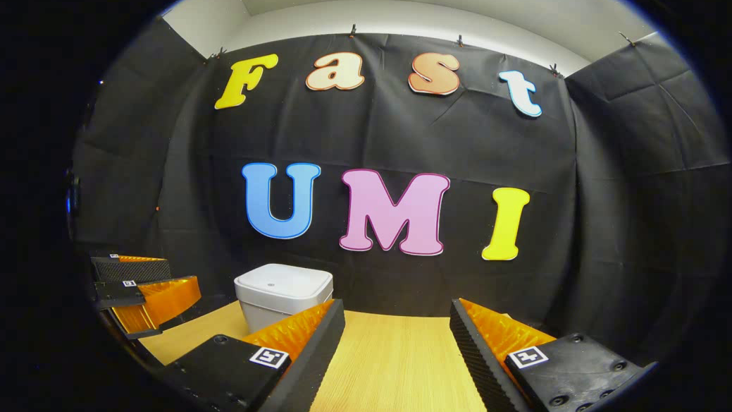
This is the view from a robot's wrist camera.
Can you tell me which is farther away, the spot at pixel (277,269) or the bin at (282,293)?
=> spot at pixel (277,269)
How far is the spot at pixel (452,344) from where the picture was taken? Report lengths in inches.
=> 21.7
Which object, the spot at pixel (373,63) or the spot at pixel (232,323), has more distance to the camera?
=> spot at pixel (373,63)
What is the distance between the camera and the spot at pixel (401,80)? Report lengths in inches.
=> 28.4
